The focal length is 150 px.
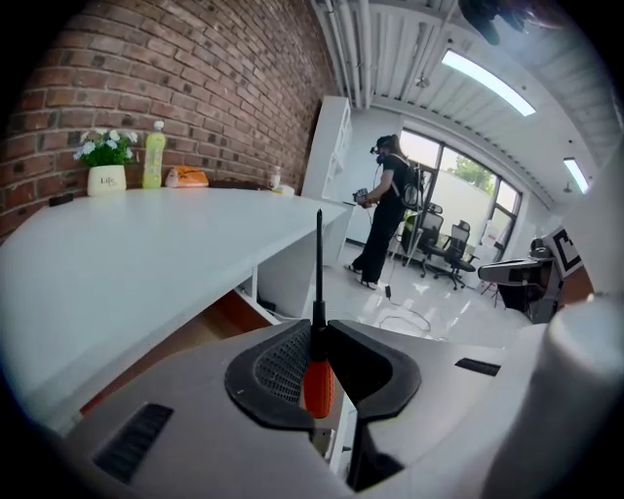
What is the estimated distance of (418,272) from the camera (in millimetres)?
2266

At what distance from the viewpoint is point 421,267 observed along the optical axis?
8.221 feet

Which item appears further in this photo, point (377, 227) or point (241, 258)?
point (377, 227)

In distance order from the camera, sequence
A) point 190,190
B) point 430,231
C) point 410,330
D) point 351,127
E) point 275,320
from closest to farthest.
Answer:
point 275,320 < point 190,190 < point 410,330 < point 351,127 < point 430,231

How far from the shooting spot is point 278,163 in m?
1.08

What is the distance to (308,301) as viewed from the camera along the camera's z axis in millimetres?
1082

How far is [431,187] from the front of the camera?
2431mm

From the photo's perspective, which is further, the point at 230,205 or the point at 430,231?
the point at 430,231

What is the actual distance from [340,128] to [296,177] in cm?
71.6

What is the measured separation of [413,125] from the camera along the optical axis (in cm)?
195.6

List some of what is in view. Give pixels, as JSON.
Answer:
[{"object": "screwdriver", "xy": [319, 381]}]

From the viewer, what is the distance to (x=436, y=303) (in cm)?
144.6

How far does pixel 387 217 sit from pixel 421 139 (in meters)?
2.58

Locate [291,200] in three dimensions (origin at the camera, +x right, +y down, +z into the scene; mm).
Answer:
(-111, -219, 651)

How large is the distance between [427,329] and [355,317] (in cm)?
72.0

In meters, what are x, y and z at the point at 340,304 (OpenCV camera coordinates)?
(0.207, 0.463, 1.155)

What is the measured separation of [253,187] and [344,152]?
5.801 ft

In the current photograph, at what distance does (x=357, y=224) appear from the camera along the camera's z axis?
8.837 feet
